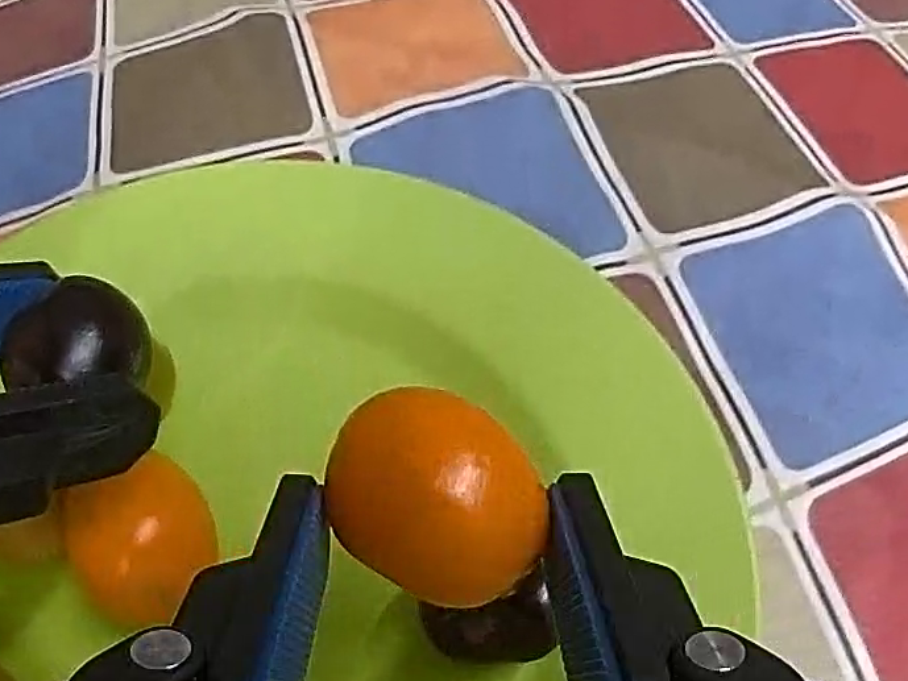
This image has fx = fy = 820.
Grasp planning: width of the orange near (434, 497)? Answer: Something like 3.4 cm.
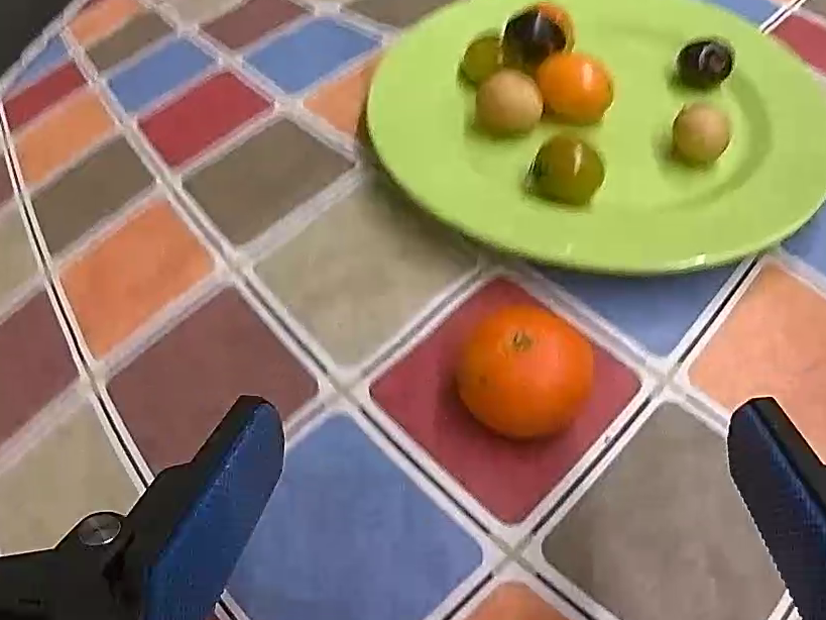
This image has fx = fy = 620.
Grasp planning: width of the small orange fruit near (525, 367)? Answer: Something like 4.0 cm.
